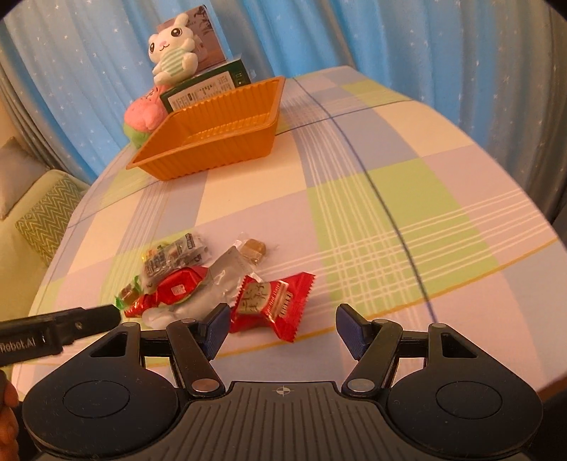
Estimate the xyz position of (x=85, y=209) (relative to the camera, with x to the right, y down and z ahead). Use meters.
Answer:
(-0.485, -0.088, 0.513)

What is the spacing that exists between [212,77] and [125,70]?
1.955 ft

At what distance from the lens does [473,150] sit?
0.262 metres

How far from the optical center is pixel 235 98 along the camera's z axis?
0.465 metres

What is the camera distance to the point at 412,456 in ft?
0.108

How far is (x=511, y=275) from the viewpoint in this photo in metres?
0.158

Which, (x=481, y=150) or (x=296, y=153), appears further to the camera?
(x=296, y=153)

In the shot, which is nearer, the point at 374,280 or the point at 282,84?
the point at 374,280

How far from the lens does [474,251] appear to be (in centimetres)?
18.5

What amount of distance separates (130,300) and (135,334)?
222mm

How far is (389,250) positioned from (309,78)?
615 mm

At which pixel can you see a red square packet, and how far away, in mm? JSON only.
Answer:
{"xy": [271, 305], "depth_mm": 176}

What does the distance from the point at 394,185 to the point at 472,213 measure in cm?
9.1

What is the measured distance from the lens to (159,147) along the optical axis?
1.496 feet

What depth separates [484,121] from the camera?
711 millimetres

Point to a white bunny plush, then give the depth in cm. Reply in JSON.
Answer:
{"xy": [174, 48], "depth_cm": 44.3}

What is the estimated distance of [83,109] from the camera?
2.957 ft

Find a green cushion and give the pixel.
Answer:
(46,220)

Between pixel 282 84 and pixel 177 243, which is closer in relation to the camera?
pixel 177 243

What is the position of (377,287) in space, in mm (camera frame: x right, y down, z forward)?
(74, 33, 199)
